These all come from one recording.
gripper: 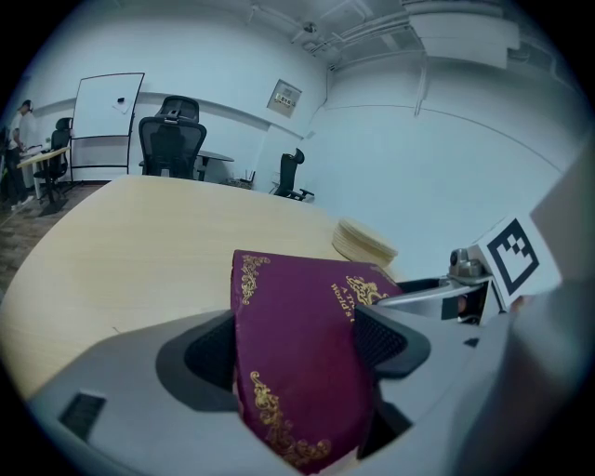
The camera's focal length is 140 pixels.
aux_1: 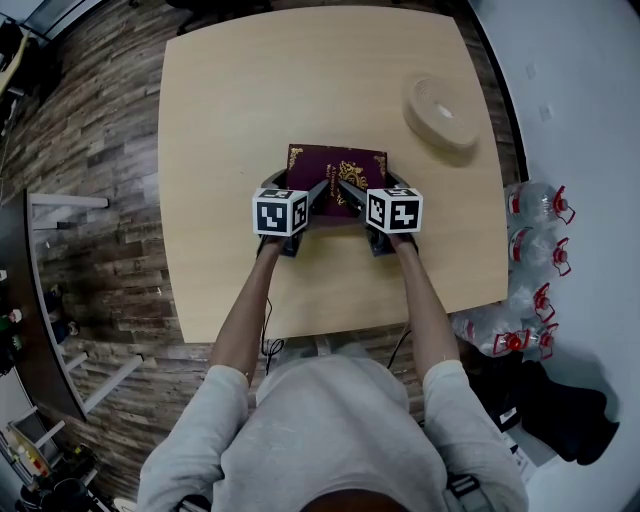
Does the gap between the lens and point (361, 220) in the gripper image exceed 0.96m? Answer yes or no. yes
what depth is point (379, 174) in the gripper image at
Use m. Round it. 1.3
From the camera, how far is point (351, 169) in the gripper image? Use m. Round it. 1.6
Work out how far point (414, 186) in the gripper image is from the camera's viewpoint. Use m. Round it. 1.1
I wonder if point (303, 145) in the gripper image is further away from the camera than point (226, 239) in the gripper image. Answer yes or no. yes
